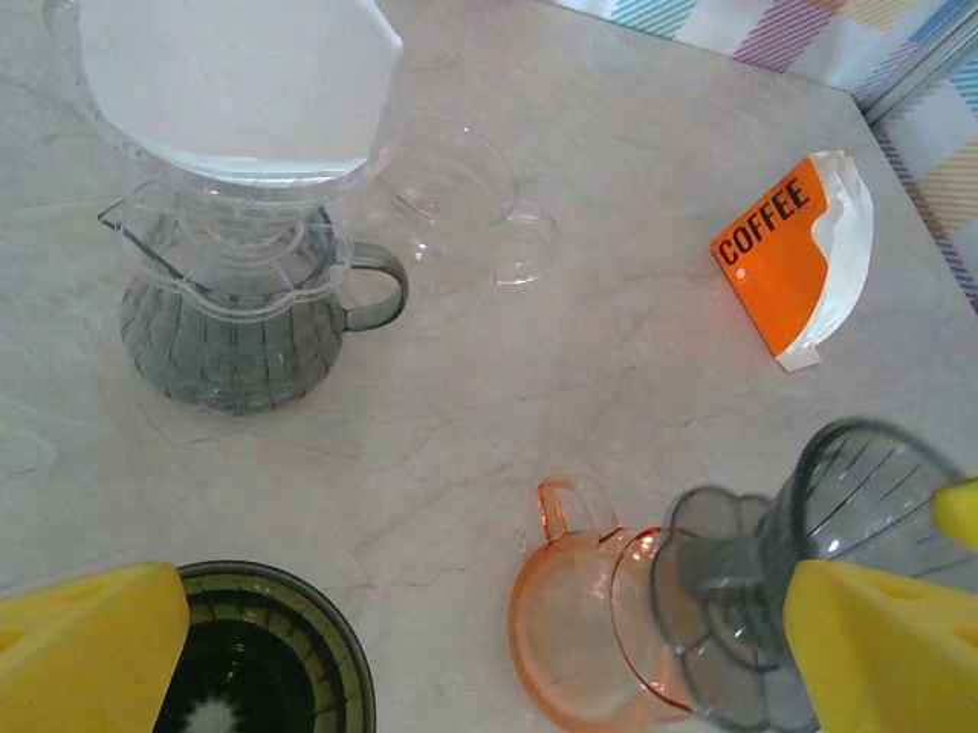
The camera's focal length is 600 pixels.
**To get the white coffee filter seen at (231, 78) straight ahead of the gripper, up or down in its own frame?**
up

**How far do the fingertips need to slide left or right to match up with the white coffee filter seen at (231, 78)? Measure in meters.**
left by 0.076

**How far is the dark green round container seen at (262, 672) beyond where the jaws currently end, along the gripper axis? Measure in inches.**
3.3

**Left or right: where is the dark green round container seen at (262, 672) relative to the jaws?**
left

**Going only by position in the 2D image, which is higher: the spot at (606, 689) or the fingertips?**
the fingertips

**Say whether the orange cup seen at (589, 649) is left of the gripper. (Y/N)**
N

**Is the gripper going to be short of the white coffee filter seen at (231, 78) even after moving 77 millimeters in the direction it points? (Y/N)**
Y

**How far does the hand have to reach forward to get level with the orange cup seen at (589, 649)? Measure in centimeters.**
15.6

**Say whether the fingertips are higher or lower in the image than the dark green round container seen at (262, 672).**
higher

